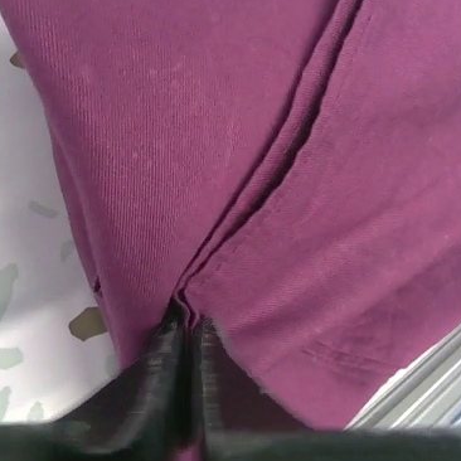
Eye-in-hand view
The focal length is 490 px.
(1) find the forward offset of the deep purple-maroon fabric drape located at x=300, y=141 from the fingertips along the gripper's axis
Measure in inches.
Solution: 3.4 in
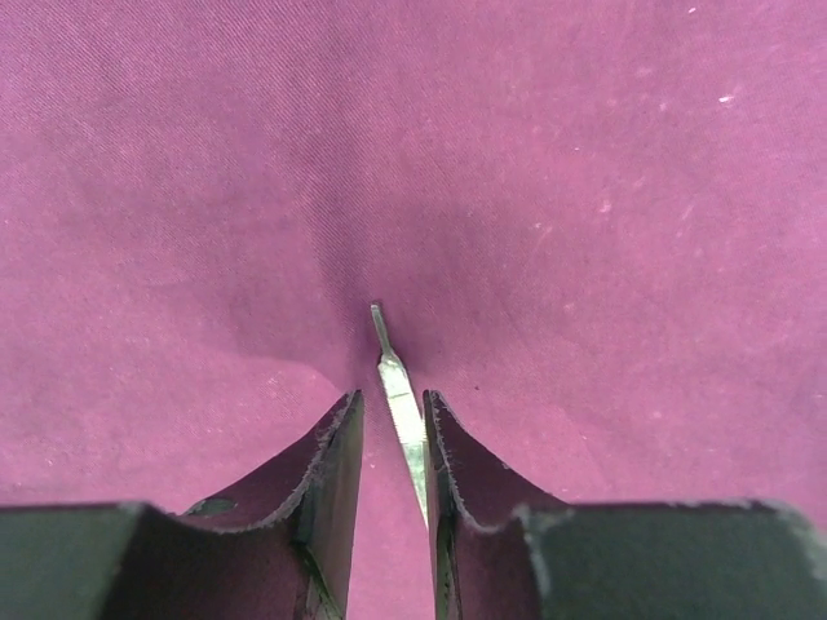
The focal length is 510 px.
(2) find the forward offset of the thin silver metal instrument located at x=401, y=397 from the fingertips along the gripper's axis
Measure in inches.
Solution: 0.4 in
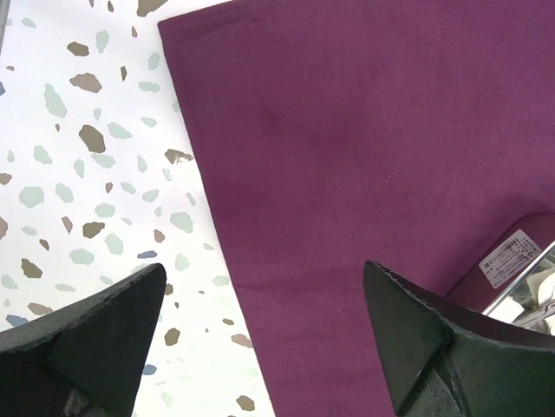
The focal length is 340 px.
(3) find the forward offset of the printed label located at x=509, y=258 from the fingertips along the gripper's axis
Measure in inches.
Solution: 2.0 in
